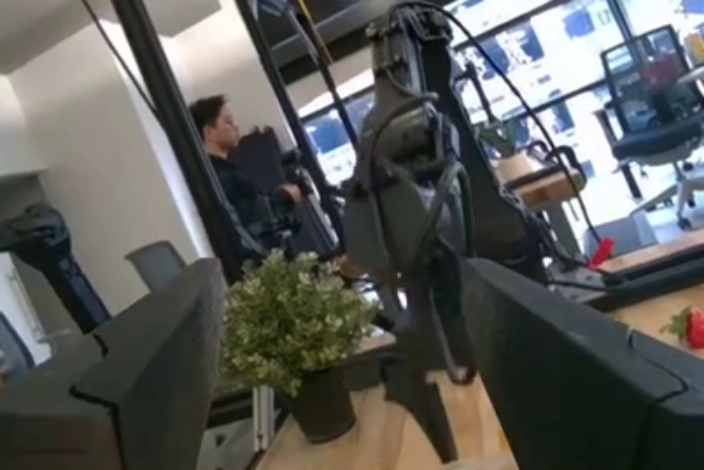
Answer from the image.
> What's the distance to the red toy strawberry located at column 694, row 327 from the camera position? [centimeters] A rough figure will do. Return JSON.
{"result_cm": 53}
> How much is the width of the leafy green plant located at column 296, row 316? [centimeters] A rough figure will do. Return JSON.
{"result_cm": 17}
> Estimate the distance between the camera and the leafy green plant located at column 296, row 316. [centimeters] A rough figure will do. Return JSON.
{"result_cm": 63}
